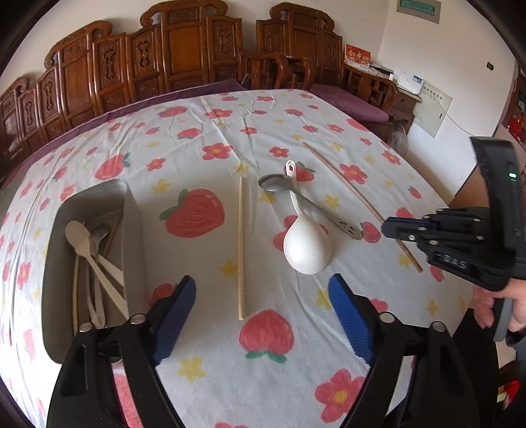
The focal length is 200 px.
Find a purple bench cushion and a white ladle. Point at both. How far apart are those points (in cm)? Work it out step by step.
Purple bench cushion: pixel (355, 107), depth: about 85.2 cm
White ladle: pixel (305, 243), depth: about 20.6 cm
Difference in the image plane: about 76.6 cm
Depth difference = 85.2 - 20.6 = 64.6 cm
Distance = sqrt(difference in the image plane^2 + depth difference^2) = sqrt(76.6^2 + 64.6^2) = 100.2 cm
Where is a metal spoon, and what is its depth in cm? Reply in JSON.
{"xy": [273, 181], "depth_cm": 28.4}
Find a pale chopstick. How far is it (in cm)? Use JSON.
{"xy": [240, 207], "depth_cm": 25.4}
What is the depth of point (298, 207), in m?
0.255
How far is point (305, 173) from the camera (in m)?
0.310
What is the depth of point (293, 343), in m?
0.163
